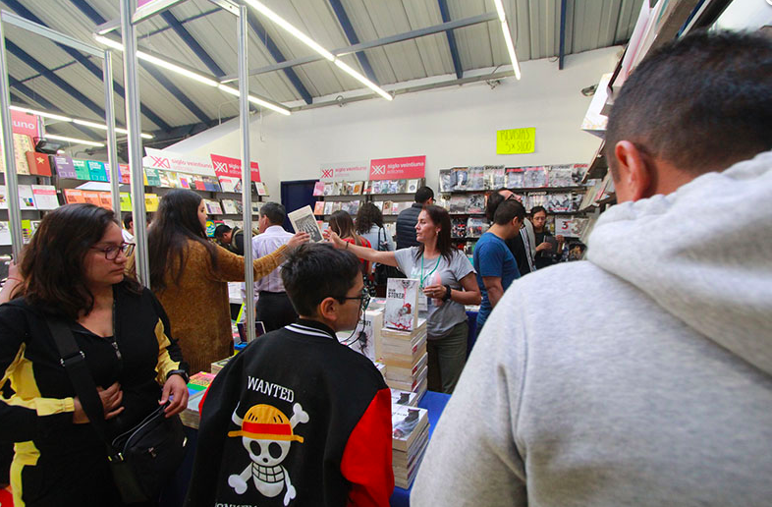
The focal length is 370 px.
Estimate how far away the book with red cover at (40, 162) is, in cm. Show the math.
Endpoints: (27, 163), (50, 163)
Physical span ≈ 26.4 cm
Span in the image = 50 − 27 = 23 px
Depth = focal length × physical span ÷ span in the image = 370 × 26.4 ÷ 23 = 424.7 cm
